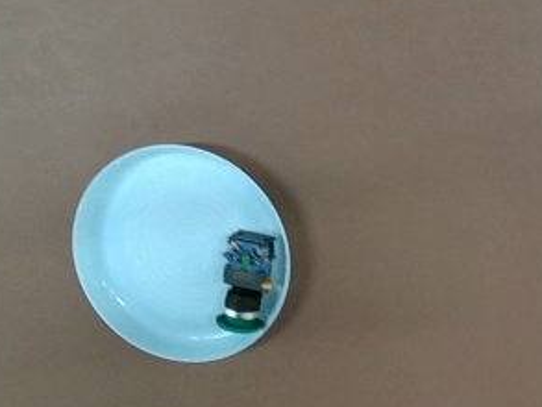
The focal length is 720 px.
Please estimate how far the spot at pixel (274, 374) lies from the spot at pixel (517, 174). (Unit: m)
0.267 m
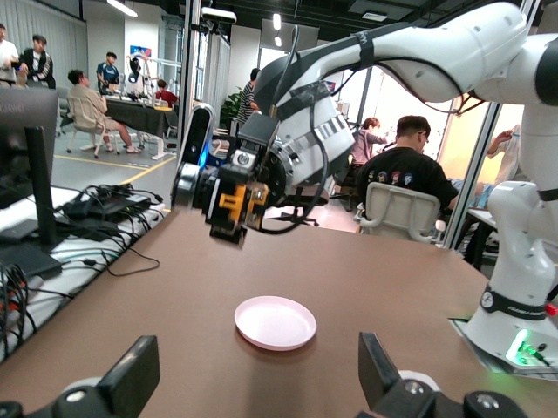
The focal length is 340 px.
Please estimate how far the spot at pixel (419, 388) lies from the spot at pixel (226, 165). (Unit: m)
0.331 m
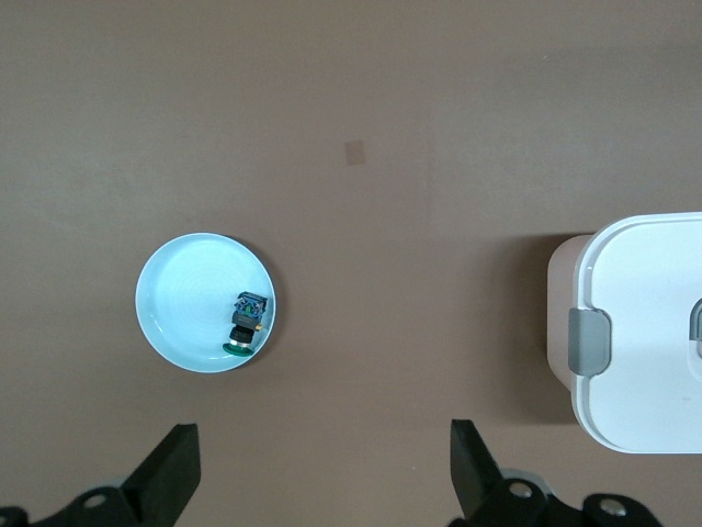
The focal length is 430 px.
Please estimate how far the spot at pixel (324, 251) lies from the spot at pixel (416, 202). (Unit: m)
0.135 m
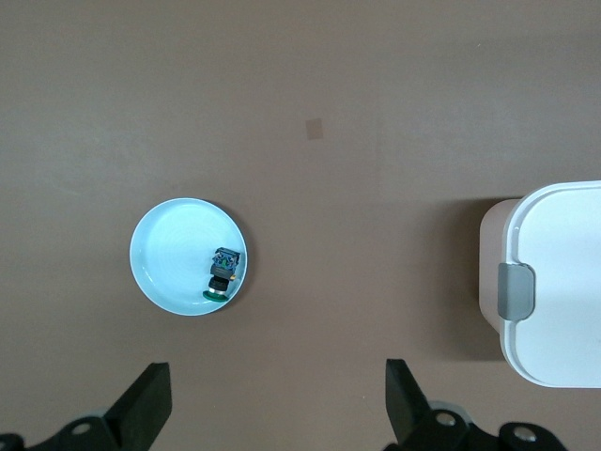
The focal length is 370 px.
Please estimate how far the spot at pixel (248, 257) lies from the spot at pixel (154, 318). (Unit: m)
0.188 m
